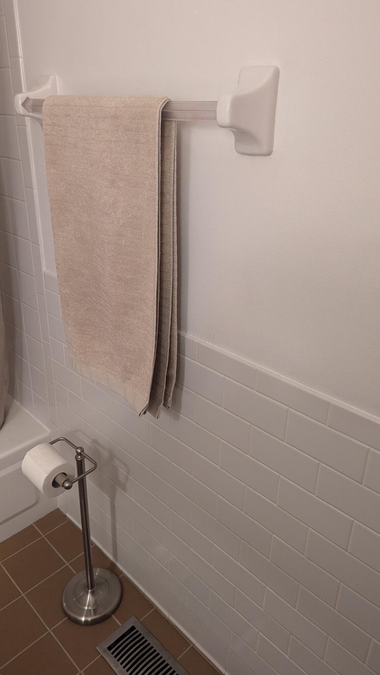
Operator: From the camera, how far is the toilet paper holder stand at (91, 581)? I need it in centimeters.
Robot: 153.9
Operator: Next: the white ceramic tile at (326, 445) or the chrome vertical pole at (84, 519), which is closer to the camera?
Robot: white ceramic tile
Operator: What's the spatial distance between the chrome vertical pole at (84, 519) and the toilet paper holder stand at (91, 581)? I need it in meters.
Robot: 0.171
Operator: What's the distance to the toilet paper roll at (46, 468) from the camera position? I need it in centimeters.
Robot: 136.1
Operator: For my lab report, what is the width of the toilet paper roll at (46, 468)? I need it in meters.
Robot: 0.107
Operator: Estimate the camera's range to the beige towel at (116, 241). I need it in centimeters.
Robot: 110.8
